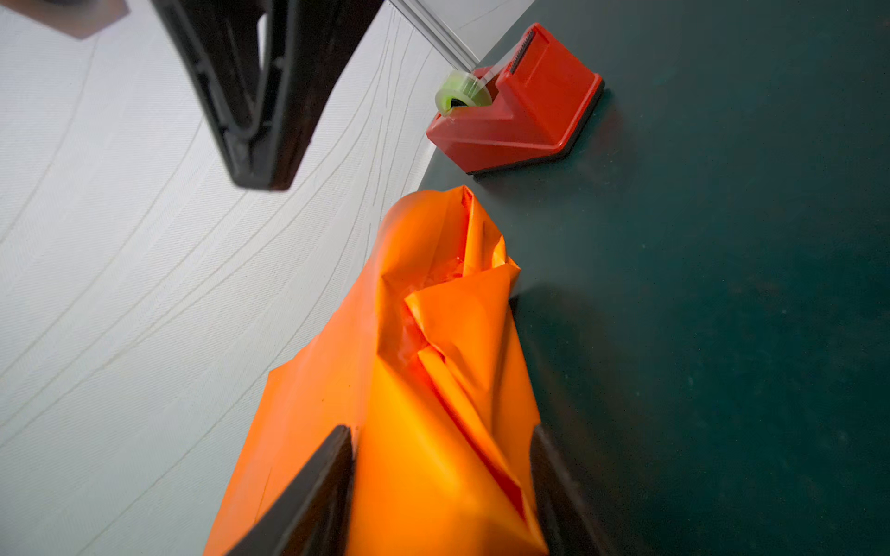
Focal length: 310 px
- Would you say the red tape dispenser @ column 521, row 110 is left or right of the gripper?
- From what I can see, right.
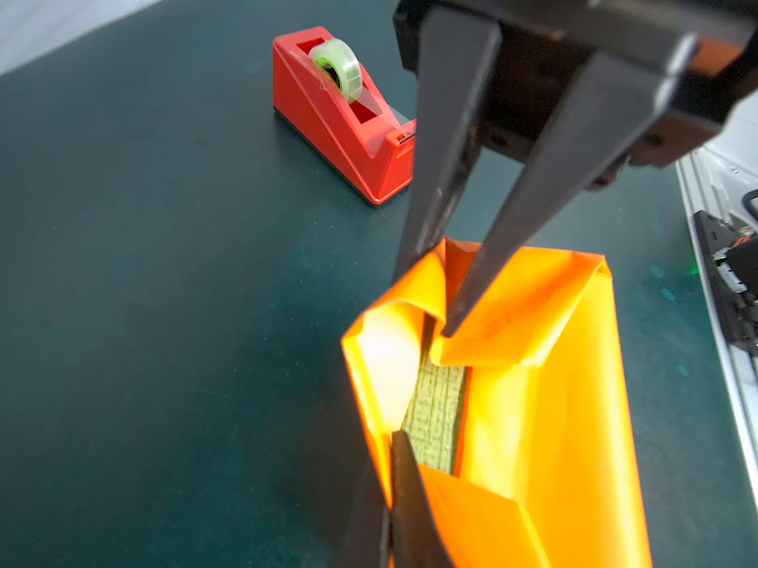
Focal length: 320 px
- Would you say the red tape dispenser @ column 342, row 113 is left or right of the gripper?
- From what I can see, left.
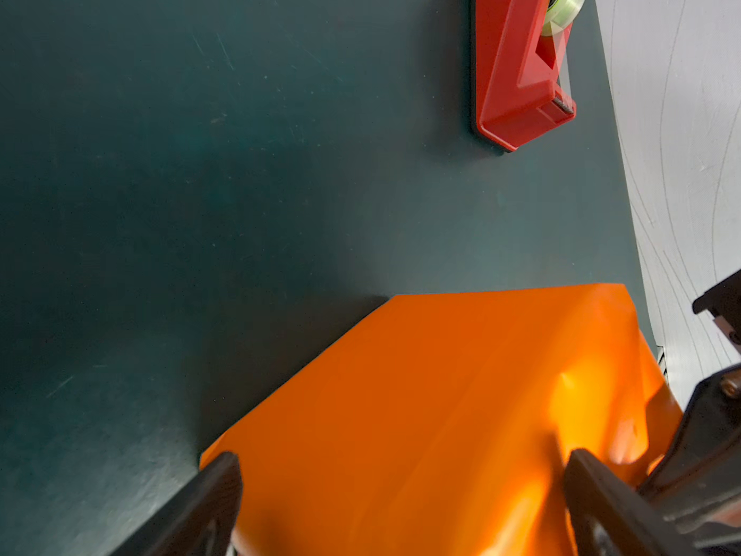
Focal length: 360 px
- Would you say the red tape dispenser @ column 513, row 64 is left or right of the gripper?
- From what I can see, right.
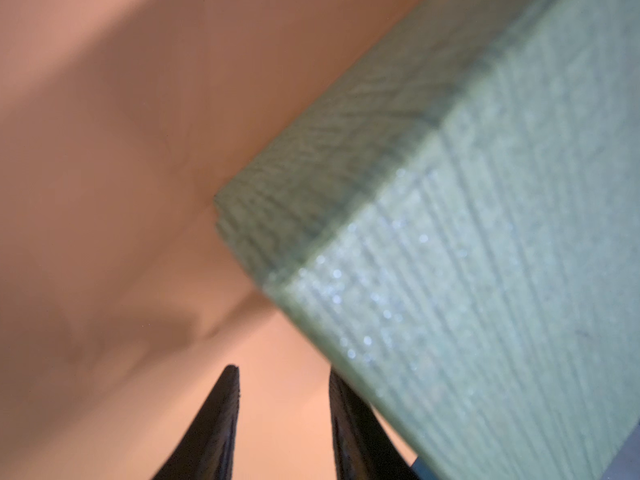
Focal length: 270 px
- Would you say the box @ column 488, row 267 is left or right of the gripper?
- From what I can see, right.
